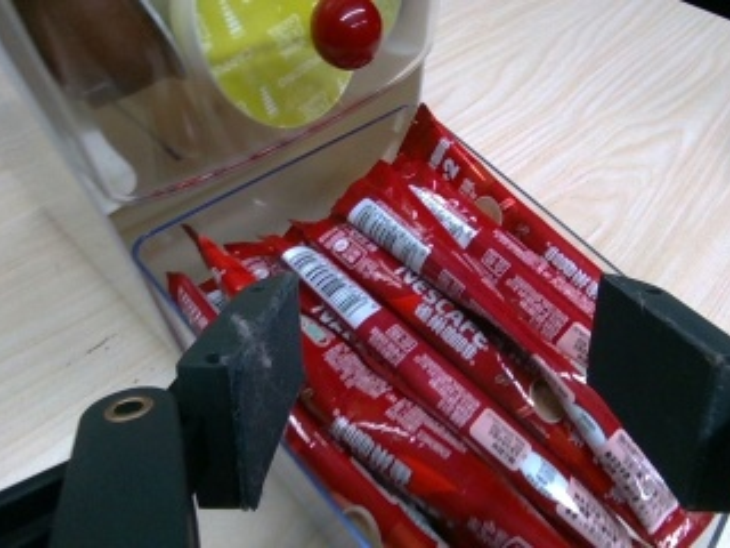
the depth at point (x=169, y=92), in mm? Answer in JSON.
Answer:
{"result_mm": 129}
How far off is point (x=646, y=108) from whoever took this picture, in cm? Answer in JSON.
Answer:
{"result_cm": 34.9}
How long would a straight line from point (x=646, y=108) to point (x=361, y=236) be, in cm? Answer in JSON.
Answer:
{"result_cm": 29.2}
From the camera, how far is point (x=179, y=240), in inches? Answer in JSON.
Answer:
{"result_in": 6.1}
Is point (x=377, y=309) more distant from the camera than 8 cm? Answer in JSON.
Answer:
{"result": true}
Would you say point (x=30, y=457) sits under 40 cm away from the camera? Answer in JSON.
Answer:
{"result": true}
